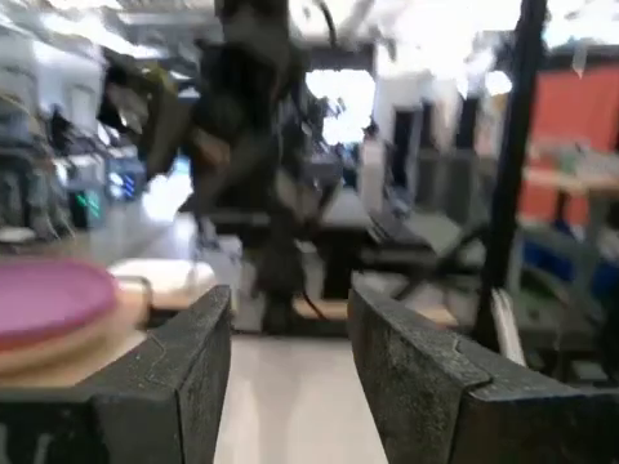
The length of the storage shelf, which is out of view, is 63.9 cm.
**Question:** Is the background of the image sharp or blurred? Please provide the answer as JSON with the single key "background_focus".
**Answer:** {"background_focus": "blurred"}

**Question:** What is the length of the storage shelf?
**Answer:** The length of the storage shelf is 63.9 cm.

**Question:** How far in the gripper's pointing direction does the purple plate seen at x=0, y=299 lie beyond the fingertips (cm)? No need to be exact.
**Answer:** About 28 cm.

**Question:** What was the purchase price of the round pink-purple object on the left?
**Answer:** Cannot be determined from the photo.

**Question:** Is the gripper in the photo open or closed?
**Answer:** The gripper is open.

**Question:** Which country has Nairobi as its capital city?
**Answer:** Nairobi is the capital city of Kenya.

